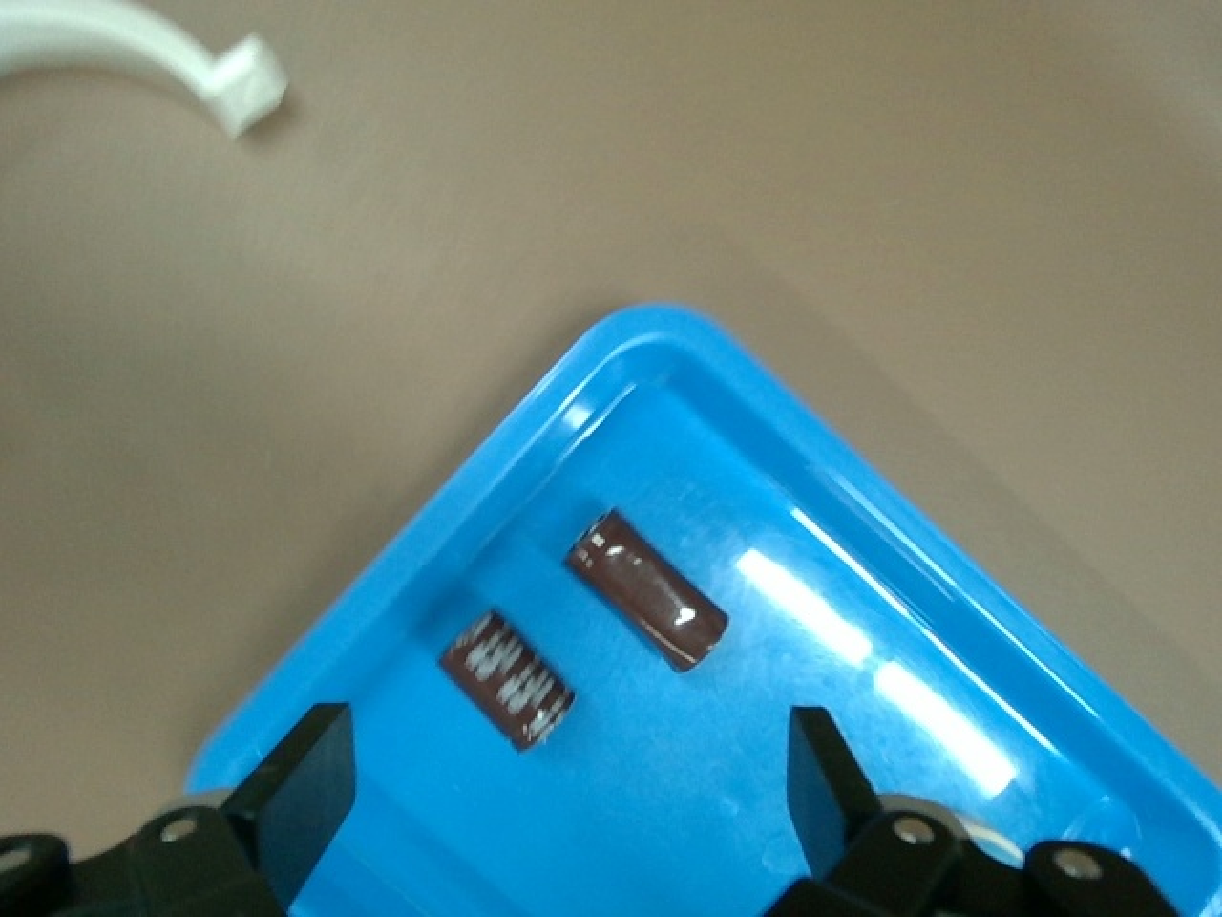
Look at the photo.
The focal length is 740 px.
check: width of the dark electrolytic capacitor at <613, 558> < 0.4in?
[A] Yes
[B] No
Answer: B
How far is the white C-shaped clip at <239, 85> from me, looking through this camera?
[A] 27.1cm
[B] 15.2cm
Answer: A
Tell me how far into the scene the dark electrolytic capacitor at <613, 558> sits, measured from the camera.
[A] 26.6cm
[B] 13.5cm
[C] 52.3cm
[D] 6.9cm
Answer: A
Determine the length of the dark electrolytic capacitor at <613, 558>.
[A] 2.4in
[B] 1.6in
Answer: A
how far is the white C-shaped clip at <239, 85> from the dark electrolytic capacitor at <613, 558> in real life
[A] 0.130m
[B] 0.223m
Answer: B
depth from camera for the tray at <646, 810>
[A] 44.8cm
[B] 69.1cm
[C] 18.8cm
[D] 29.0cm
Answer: D
